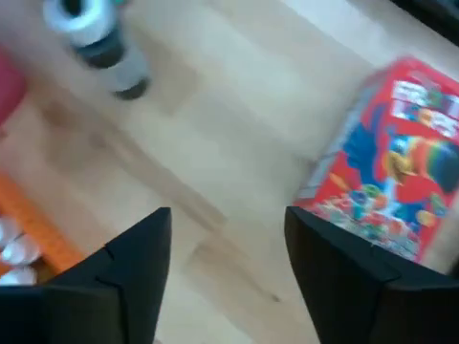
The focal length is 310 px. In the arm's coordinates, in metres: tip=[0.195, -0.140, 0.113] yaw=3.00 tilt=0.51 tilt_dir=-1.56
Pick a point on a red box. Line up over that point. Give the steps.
Red box: at (399, 181)
Spot straight below the gripper: (234, 217)
Gap right in the image ≈ 0.101 m
Gap up in the image ≈ 0.023 m
Image right, in the arm's axes = (cos(yaw), sin(yaw)) = (cos(3.00), sin(3.00)) = (-0.990, 0.141)
Image up, in the arm's axes = (-sin(yaw), cos(yaw)) = (-0.141, -0.990)
Move = gap right × image right + gap up × image up = 0.101 × (-0.990, 0.141) + 0.023 × (-0.141, -0.990) = (-0.103, -0.009) m
New position = tip + move = (0.195, -0.140) + (-0.103, -0.009) = (0.092, -0.149) m
Distance to move = √((-0.103)² + (-0.009)²) = 0.103 m
Lined up before moving (within 0.02 m)? 0.103 ≥ 0.02, so no
